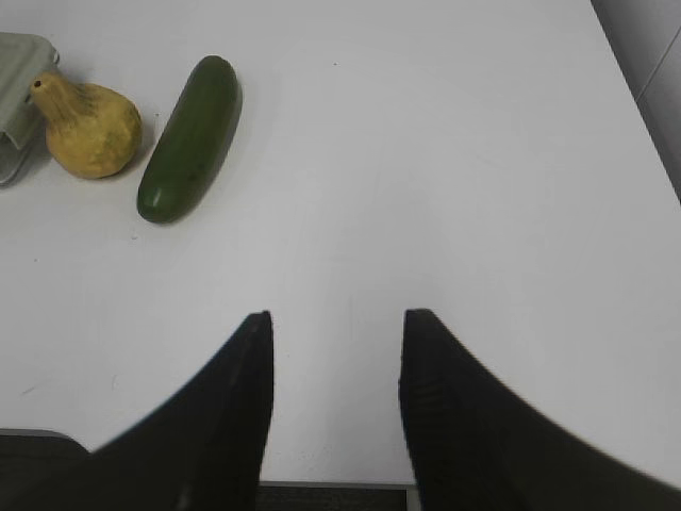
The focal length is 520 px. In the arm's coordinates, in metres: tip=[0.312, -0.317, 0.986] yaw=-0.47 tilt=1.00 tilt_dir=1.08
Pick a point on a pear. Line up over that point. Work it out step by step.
Pear: pixel (93, 125)
Spot straight below the gripper: (318, 486)
Offset right in the image: about -0.172 m
Offset up in the image: about 0.244 m
Image right, in the arm's axes = (cos(yaw), sin(yaw)) = (cos(-0.47), sin(-0.47)) = (0.892, -0.453)
Image up, in the arm's axes = (-sin(yaw), cos(yaw)) = (0.453, 0.892)
Move = offset right * image right + offset up * image up = -0.172 * (0.892, -0.453) + 0.244 * (0.453, 0.892) = (-0.043, 0.296) m
New position = tip + move = (0.312, -0.317) + (-0.043, 0.296) = (0.269, -0.021) m
Length of the move = sqrt((-0.043)^2 + 0.296^2) = 0.299 m
Already lined up (within 0.02 m)? 0.299 >= 0.02, so no
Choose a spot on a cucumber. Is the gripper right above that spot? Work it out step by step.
Cucumber: pixel (190, 136)
Spot straight below the gripper: (318, 486)
Offset right in the image: about -0.104 m
Offset up in the image: about 0.251 m
Image right, in the arm's axes = (cos(yaw), sin(yaw)) = (cos(-0.47), sin(-0.47)) = (0.892, -0.453)
Image up, in the arm's axes = (-sin(yaw), cos(yaw)) = (0.453, 0.892)
Move = offset right * image right + offset up * image up = -0.104 * (0.892, -0.453) + 0.251 * (0.453, 0.892) = (0.021, 0.271) m
New position = tip + move = (0.312, -0.317) + (0.021, 0.271) = (0.333, -0.046) m
Length of the move = sqrt(0.021^2 + 0.271^2) = 0.272 m
Lined up (within 0.02 m)? 0.272 >= 0.02, so no
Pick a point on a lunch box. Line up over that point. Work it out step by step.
Lunch box: pixel (16, 75)
Spot straight below the gripper: (318, 486)
Offset right in the image: about -0.242 m
Offset up in the image: about 0.293 m
Image right, in the arm's axes = (cos(yaw), sin(yaw)) = (cos(-0.47), sin(-0.47)) = (0.892, -0.453)
Image up, in the arm's axes = (-sin(yaw), cos(yaw)) = (0.453, 0.892)
Move = offset right * image right + offset up * image up = -0.242 * (0.892, -0.453) + 0.293 * (0.453, 0.892) = (-0.083, 0.371) m
New position = tip + move = (0.312, -0.317) + (-0.083, 0.371) = (0.229, 0.054) m
Length of the move = sqrt((-0.083)^2 + 0.371^2) = 0.380 m
Already lined up (within 0.02 m)? 0.380 >= 0.02, so no
